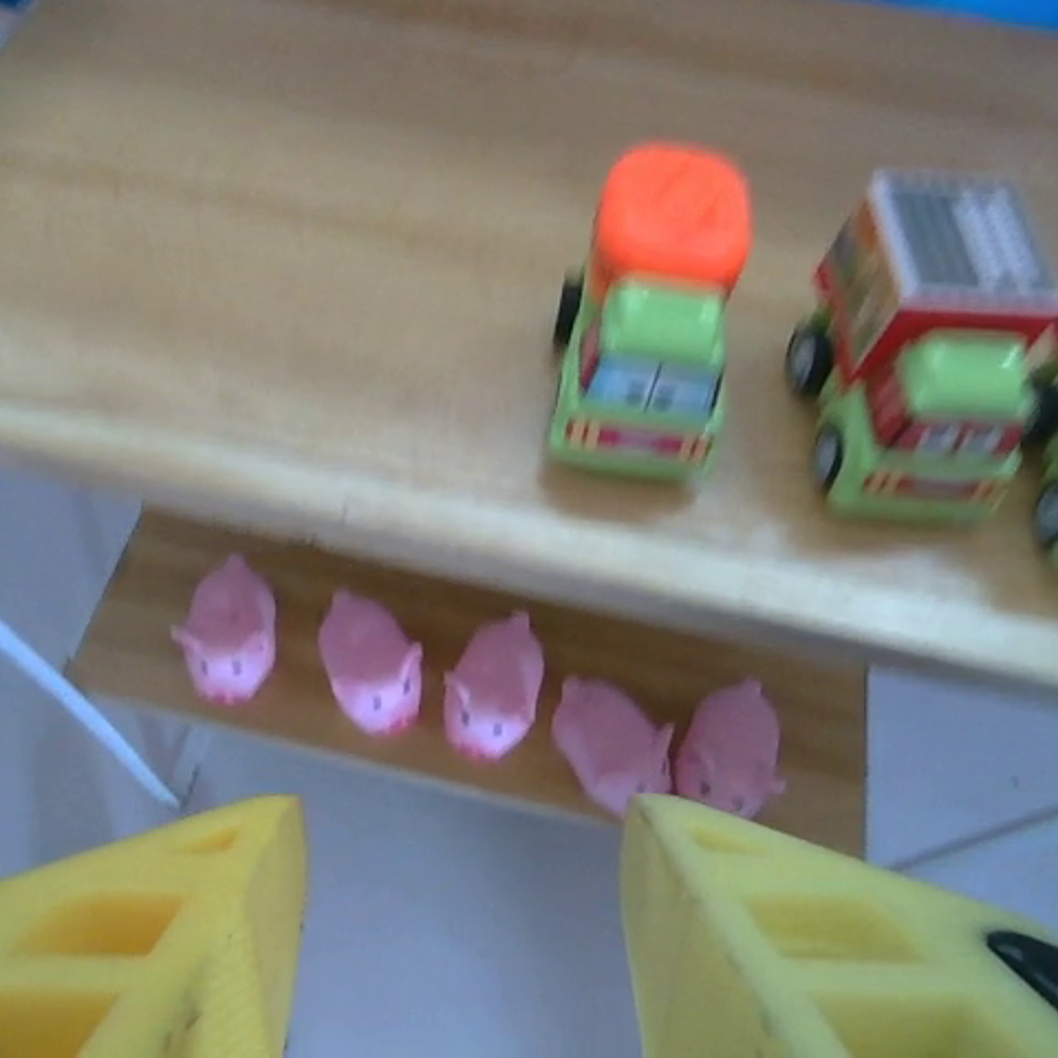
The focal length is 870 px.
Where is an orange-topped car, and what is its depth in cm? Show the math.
Position in the image: (638, 336)
Edge pixels: (620, 471), (677, 146)
Span in the image = sqrt((677 - 620)**2 + (471 - 146)**2) = 330 px
Physical span ~ 5.7 cm
Distance = focal length * physical span / span in the image = 870 * 5.7 / 330 = 15.0 cm
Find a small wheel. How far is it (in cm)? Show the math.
Position in the image: (807, 351)
Edge pixels: (808, 327), (808, 395)
Span in the image = 395 - 327 = 68 px
Physical span ~ 1.3 cm
Distance = focal length * physical span / span in the image = 870 * 1.3 / 68 = 16.6 cm
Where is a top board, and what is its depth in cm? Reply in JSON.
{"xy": [225, 263], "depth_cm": 18.0}
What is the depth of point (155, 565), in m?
0.34
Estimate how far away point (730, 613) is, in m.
0.15
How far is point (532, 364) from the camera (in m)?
0.17
